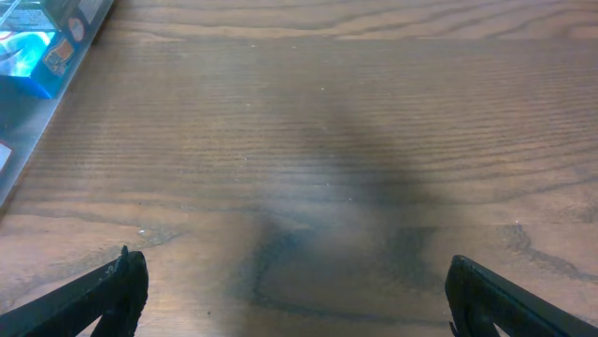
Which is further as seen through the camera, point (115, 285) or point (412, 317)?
point (412, 317)

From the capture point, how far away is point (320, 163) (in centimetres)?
21.6

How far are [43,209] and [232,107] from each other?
145 mm

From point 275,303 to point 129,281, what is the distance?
104mm

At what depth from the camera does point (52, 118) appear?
9.23 inches

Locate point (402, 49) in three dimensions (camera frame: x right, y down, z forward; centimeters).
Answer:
(9.6, -10.7, 27.4)

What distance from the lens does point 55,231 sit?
190mm

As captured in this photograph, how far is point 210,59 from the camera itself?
266 mm

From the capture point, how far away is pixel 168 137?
8.90 inches

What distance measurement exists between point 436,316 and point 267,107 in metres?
0.181

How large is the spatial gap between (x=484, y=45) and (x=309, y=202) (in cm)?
22.7

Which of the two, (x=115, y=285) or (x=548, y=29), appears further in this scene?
(x=548, y=29)

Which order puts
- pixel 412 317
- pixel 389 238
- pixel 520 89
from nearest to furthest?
pixel 412 317 < pixel 389 238 < pixel 520 89

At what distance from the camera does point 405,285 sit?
17.6 cm

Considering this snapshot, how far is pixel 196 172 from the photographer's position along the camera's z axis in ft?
0.694

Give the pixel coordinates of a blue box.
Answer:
(27, 65)

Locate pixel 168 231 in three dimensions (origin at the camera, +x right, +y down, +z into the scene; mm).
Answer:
(-81, 41, 191)

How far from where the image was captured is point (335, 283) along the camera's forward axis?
0.177 m
